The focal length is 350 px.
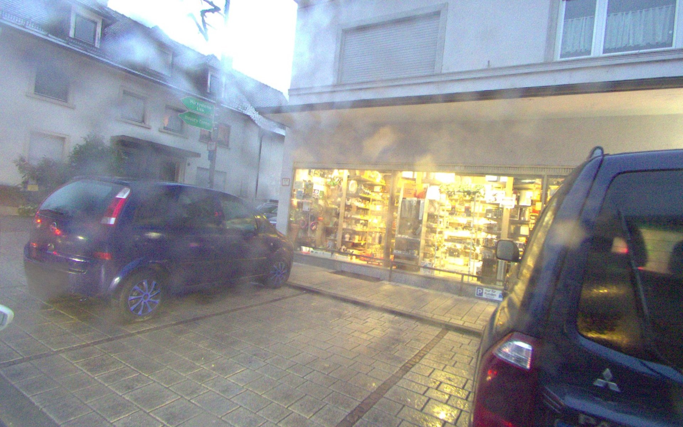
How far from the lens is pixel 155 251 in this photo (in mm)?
3998

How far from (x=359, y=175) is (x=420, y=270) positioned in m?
2.80

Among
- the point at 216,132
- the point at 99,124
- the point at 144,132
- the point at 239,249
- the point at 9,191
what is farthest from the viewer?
the point at 144,132

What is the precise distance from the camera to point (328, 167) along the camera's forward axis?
8.91 m

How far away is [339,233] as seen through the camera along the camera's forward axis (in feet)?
30.4

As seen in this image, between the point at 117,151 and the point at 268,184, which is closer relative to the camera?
the point at 117,151

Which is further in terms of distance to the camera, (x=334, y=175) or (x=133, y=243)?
(x=334, y=175)

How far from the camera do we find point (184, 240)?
14.1 feet

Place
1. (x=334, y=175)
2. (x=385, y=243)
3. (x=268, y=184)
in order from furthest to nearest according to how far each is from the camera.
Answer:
(x=268, y=184) > (x=334, y=175) > (x=385, y=243)

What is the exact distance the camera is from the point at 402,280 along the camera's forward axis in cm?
772

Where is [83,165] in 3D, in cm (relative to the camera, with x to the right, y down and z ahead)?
(-1006, -214, 1358)

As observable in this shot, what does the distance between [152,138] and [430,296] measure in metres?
16.4

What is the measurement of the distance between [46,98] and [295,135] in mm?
11816

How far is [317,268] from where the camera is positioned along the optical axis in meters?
8.56

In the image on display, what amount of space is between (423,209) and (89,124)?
15.2 m

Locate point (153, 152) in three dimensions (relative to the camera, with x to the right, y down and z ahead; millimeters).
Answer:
(-9450, -3387, 17524)

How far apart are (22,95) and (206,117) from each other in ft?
37.7

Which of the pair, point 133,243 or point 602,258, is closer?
point 602,258

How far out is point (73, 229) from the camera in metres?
3.65

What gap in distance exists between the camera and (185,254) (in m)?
4.37

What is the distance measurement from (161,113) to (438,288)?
54.3ft

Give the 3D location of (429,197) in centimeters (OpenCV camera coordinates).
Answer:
(202, -57, 817)

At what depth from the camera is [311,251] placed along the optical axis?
9183 mm
